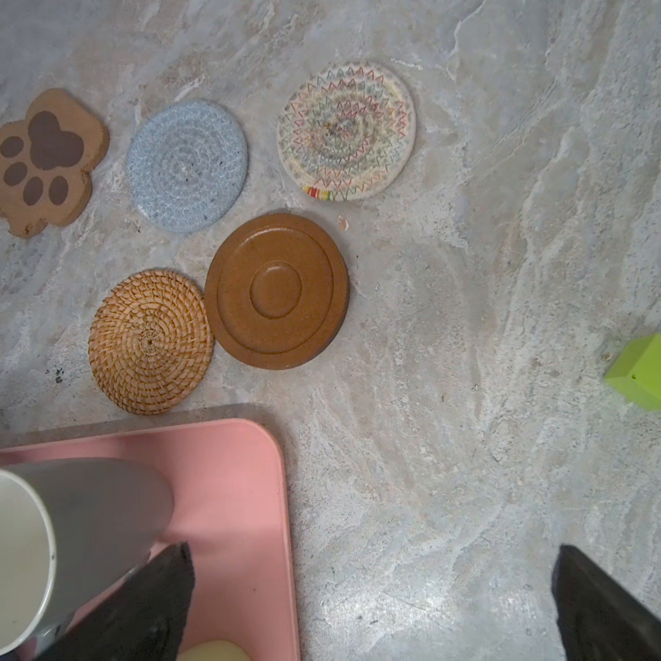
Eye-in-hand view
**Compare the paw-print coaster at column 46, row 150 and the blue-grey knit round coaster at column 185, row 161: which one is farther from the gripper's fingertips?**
The paw-print coaster

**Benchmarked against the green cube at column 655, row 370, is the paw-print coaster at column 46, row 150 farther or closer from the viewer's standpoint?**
Farther

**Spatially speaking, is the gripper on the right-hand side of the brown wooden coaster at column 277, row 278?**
Yes

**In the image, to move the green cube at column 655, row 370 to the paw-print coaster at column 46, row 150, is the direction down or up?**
Up

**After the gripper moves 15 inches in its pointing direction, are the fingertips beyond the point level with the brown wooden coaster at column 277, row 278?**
Yes

